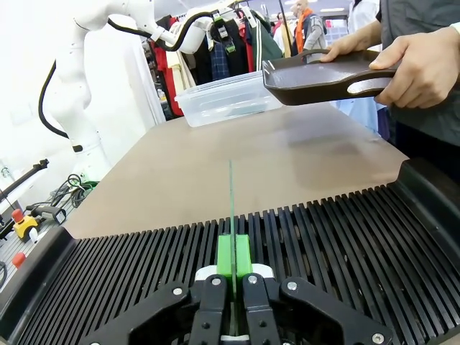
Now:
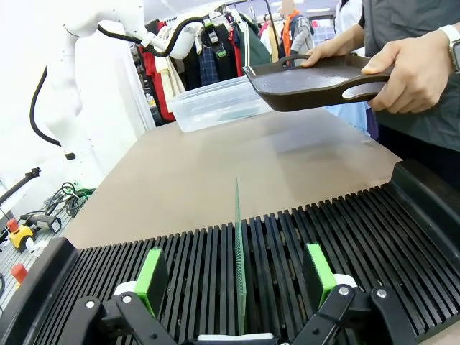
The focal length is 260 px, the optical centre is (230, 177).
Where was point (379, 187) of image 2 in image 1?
[384, 186]
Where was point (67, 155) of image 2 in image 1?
[74, 147]
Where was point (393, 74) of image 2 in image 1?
[400, 68]
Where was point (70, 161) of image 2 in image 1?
[77, 153]
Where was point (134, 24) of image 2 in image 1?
[144, 18]
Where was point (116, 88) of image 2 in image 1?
[127, 82]
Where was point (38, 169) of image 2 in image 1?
[46, 160]
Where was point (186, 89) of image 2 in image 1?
[196, 84]
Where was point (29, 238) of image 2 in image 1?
[33, 229]
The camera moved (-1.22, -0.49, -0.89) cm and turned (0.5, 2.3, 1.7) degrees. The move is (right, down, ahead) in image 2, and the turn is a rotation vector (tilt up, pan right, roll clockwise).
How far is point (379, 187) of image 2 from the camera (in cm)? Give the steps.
Same point in image 1: (384, 186)
Lens distortion: too large to triangulate
Estimated depth ≈ 27.5 cm
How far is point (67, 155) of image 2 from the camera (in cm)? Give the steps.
Same point in image 1: (74, 147)
Lens distortion: too large to triangulate
Estimated depth ≈ 81.6 cm
